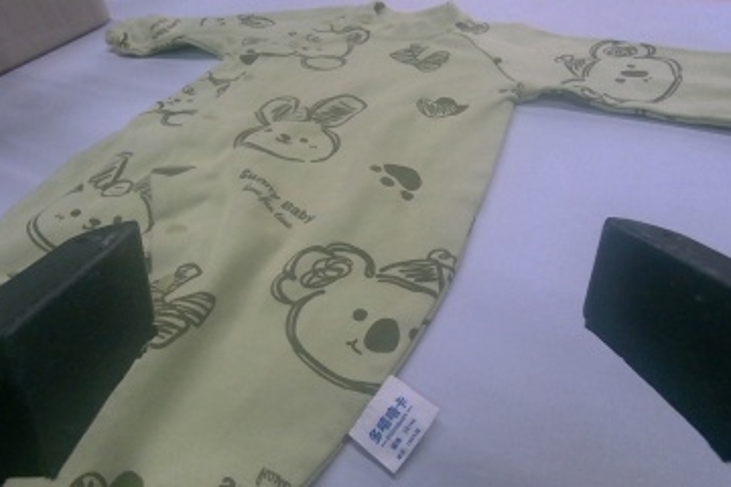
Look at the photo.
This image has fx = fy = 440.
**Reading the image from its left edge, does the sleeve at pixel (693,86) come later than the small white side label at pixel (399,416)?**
Yes

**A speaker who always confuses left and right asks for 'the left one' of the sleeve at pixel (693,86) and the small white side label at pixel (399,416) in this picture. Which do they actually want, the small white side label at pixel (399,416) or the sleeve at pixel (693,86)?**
The sleeve

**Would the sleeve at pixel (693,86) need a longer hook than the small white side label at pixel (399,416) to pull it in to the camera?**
Yes

